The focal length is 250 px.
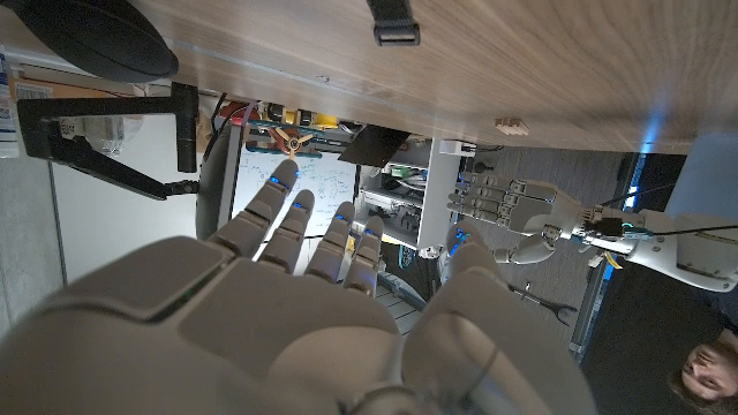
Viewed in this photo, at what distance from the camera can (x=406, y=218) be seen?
93.79 inches

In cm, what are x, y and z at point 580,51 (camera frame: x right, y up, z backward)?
(15.5, 10.7, -18.3)

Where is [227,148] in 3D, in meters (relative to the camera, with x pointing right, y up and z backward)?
(-0.297, 0.132, -0.557)

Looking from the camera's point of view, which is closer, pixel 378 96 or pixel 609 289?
pixel 378 96

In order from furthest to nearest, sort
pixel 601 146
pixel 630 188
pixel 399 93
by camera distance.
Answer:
1. pixel 630 188
2. pixel 601 146
3. pixel 399 93

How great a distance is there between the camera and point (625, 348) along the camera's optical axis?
4.951 feet

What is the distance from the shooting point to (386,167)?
244.3 cm

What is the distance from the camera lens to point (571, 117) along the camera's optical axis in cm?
38.7

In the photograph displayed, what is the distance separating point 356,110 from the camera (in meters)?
0.531

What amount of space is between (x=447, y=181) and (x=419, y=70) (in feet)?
6.695

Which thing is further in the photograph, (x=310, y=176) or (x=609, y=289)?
(x=310, y=176)

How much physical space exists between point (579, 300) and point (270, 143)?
2.045 meters

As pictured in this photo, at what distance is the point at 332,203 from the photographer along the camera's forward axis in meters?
2.470

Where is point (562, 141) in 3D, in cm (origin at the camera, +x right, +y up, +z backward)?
(52.2, 17.6, -67.3)

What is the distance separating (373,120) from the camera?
665 millimetres

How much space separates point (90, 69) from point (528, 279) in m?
2.325

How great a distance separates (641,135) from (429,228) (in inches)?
68.17

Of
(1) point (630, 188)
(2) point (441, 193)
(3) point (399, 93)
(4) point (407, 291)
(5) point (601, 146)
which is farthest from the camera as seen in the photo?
(4) point (407, 291)

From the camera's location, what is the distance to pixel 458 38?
7.32 inches

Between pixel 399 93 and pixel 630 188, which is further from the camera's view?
pixel 630 188

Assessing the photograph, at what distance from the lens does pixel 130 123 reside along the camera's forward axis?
0.903 meters

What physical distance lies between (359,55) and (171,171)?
85.40 inches

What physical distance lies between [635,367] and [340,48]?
88.42 inches
